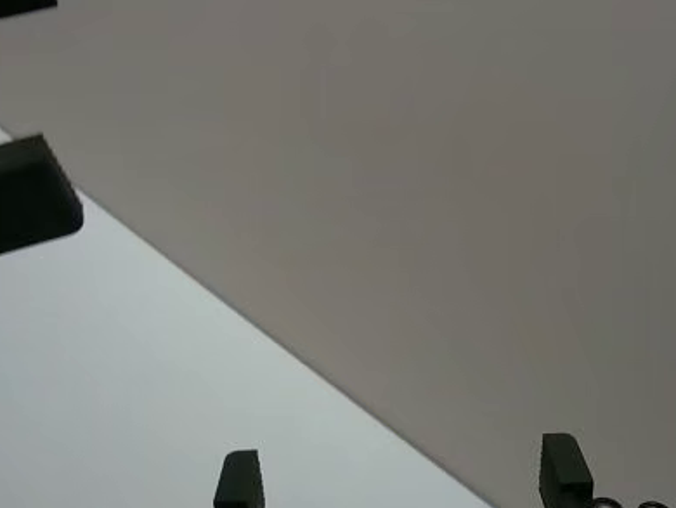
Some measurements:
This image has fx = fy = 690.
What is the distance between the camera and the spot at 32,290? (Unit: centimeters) I'd estimate 54.5 cm.
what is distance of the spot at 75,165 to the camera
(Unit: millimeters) About 663 mm.
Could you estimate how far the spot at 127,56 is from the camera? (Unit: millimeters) Estimated at 551 mm.
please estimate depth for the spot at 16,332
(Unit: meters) About 0.510 m from the camera.
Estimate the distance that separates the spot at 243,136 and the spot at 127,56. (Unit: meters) I'd say 0.133 m.
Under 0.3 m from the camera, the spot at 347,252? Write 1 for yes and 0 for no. 0
